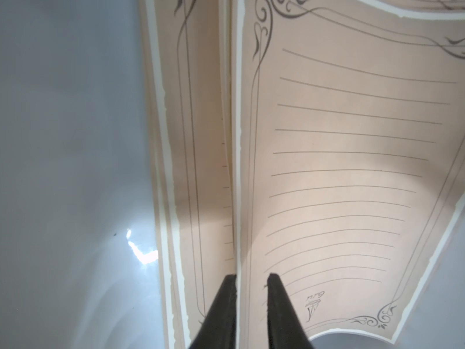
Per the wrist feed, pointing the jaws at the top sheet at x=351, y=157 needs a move up.
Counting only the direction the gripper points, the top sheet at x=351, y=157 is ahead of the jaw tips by 5.5 cm.
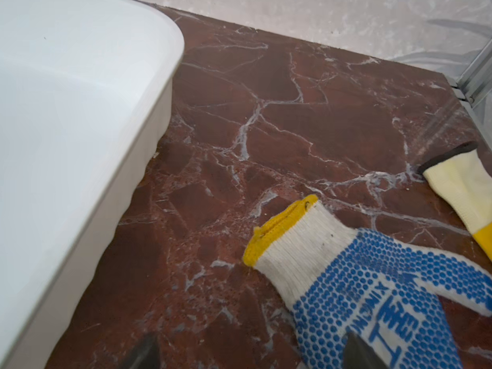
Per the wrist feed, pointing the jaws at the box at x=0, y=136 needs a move up.
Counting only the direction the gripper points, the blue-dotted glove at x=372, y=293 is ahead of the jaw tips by 6.2 cm.
